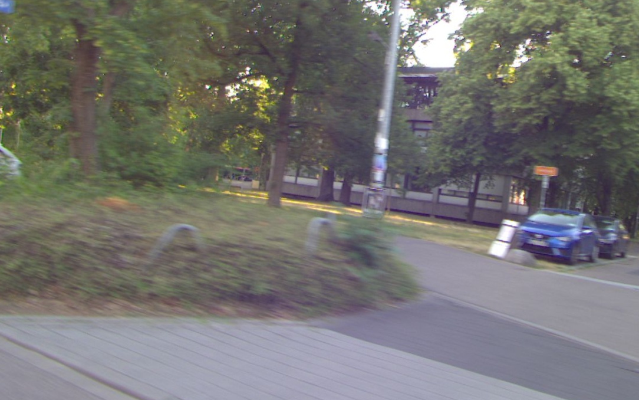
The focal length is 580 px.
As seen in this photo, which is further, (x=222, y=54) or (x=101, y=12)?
(x=222, y=54)

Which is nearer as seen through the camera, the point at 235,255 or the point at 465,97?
the point at 235,255

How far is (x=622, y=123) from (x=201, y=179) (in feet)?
65.1

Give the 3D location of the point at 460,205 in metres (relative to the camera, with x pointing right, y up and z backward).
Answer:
(11.36, -0.40, -45.83)

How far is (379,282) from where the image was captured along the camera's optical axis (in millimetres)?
7237

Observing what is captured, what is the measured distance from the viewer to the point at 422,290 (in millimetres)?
8133

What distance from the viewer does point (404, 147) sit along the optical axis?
18316 mm

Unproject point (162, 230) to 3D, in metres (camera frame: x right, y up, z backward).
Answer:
(-1.80, -0.35, -7.10)

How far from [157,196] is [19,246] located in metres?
4.92

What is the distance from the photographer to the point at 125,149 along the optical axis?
12.1 metres

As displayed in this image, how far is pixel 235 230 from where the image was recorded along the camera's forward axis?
7.37m

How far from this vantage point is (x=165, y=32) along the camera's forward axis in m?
13.4

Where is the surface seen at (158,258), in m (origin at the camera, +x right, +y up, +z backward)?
(-1.69, -0.60, -6.49)

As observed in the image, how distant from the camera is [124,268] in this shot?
6379 mm

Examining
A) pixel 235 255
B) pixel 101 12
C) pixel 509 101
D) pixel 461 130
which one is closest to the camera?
pixel 235 255

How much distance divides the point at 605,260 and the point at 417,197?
1174 inches

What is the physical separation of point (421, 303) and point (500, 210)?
3869 cm

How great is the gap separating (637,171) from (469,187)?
39.4 feet

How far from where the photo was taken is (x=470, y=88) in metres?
27.9

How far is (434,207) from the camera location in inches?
1845

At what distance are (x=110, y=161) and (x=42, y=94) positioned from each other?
812 inches

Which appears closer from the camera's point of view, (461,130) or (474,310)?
(474,310)

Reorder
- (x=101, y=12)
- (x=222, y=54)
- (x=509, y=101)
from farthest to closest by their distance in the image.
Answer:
(x=509, y=101) → (x=222, y=54) → (x=101, y=12)
